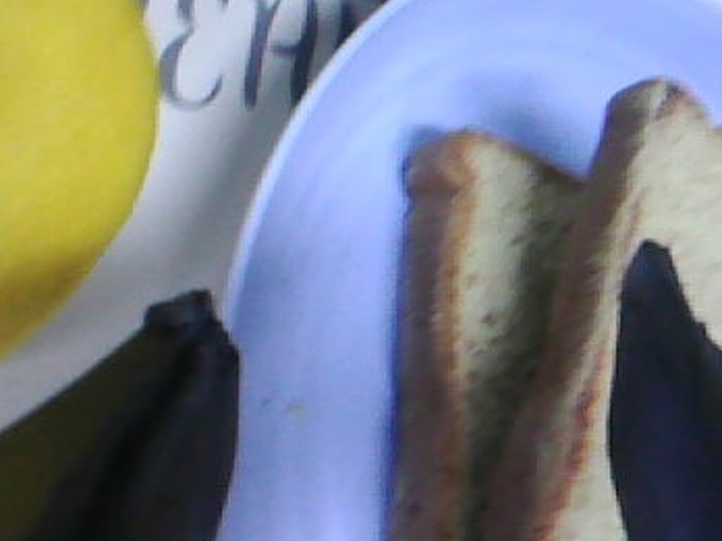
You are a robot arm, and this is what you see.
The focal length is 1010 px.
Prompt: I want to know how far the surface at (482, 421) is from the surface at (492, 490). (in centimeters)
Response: approx 1.3 cm

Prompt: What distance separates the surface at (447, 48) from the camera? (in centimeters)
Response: 24.0 cm.

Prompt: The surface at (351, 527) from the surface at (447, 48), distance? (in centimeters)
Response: ~11.0 cm

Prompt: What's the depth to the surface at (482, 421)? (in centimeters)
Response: 19.7 cm from the camera.

